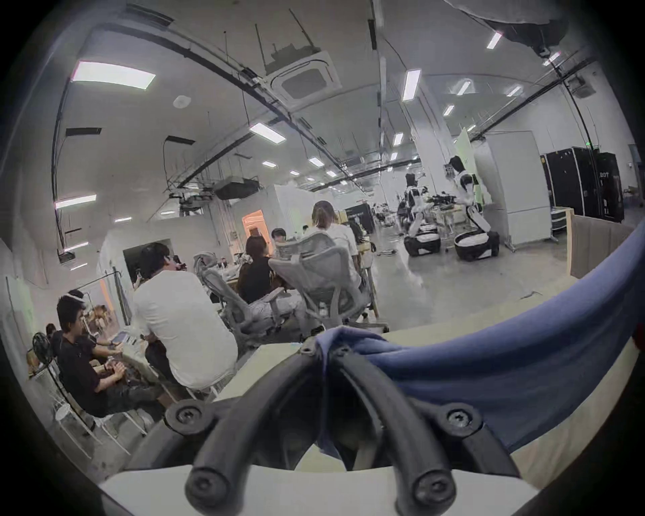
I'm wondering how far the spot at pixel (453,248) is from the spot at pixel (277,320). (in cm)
324.2 cm.
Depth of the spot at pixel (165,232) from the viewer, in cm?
520.9 cm.
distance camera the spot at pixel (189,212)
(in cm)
616.2 cm.
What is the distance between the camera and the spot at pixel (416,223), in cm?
328.0 cm.
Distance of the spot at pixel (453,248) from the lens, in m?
3.021 m.
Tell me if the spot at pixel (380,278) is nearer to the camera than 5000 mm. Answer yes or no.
Yes.
